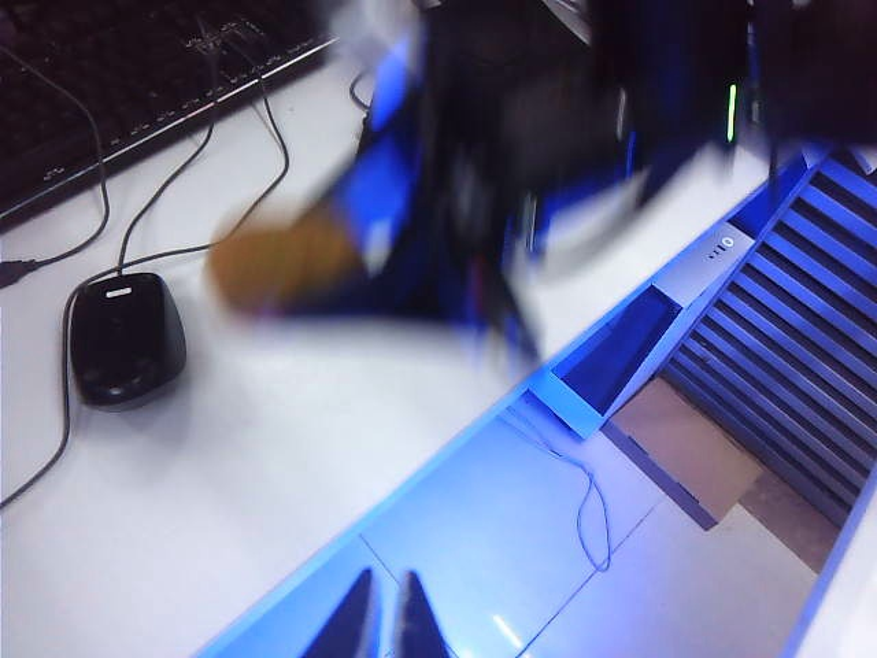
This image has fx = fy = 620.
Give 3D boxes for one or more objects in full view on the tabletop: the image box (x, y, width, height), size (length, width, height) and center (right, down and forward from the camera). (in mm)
1. black computer mouse: [70, 273, 116, 136], [99, 58, 45], [-183, 11, 378] mm

